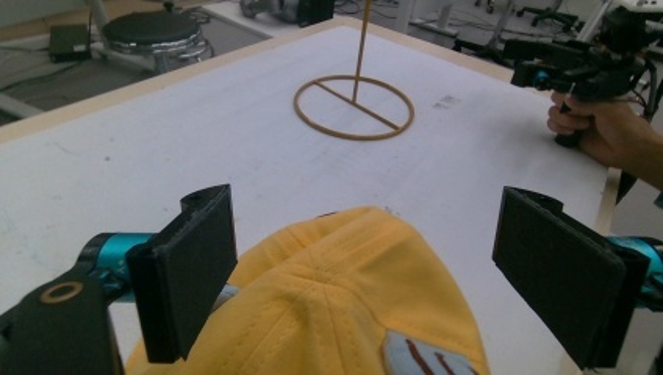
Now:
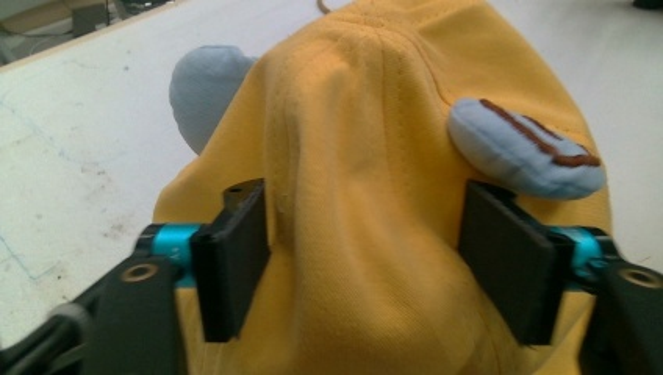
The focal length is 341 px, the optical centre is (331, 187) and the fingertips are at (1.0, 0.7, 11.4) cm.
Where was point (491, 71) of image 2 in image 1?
[413, 290]
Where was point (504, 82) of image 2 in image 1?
[422, 298]
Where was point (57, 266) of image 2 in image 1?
out of view
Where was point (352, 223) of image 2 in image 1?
out of view
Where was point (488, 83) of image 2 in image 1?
[411, 300]
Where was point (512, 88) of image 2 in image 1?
[427, 303]
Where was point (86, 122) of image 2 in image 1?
[63, 219]
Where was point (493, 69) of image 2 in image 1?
[414, 289]
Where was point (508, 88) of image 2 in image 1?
[425, 304]
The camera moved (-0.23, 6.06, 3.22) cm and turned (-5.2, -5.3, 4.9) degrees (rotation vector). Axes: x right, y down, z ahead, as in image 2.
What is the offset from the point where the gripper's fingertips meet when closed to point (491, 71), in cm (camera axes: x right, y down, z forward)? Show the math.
Same point in image 1: (413, 290)
Lens distortion: small
Without the rotation = (413, 290) rotated by (5.2, 5.3, -4.9) degrees = (452, 251)
Shift in y = 251 - 71 = 180 px
Pixels from centre = 251 - 187 = 64 px
Depth = (focal length * move down - pixels from centre * move ahead) / shift = (341 * 6.06 - 64 * 3.22) / 180 = (2066.46 - 206.08) / 180 = 1860.38 / 180 = 10.3 cm
Right of the camera = (x - centre x) * depth / focal length = (491 - 331) * 10.3 / 341 = 4.8 cm
Down from the camera = (y - centre y) * depth / focal length = (71 - 187) * 10.3 / 341 = -3.5 cm
Offset = (right, down, depth) - fingertips = (4.8, -3.5, 10.3) - (1.0, 0.7, 11.4) = (3.8, -4.2, -1.1) cm
Would closing now pinch that exact spot? no
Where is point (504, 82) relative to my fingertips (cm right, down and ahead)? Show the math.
Same point in image 1: (422, 298)
Lens distortion: small
Without the rotation = (422, 298) rotated by (5.2, 5.3, -4.9) degrees = (462, 258)
Shift in y = 258 - 82 = 176 px
Pixels from centre = 258 - 187 = 71 px
Depth = (focal length * move down - pixels from centre * move ahead) / shift = (341 * 6.06 - 71 * 3.22) / 176 = (2066.46 - 228.62) / 176 = 1837.84 / 176 = 10.4 cm
Right of the camera = (x - centre x) * depth / focal length = (504 - 331) * 10.4 / 341 = 5.3 cm
Down from the camera = (y - centre y) * depth / focal length = (82 - 187) * 10.4 / 341 = -3.2 cm
Offset = (right, down, depth) - fingertips = (5.3, -3.2, 10.4) - (1.0, 0.7, 11.4) = (4.3, -3.9, -1.0) cm
Would closing now pinch that exact spot? no
